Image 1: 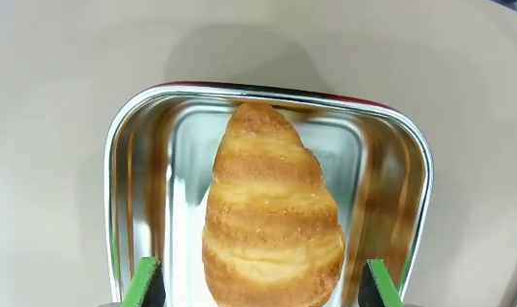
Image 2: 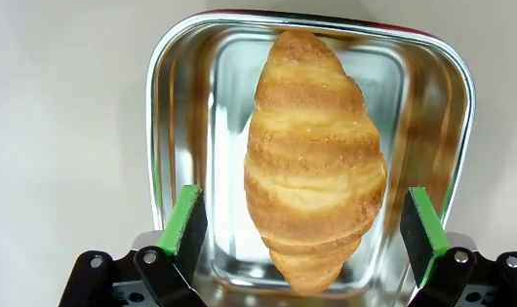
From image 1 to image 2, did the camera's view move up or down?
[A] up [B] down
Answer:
[B]
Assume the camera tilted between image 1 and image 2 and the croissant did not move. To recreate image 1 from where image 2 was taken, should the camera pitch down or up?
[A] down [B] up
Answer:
[B]
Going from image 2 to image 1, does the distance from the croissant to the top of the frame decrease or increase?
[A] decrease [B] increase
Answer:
[B]
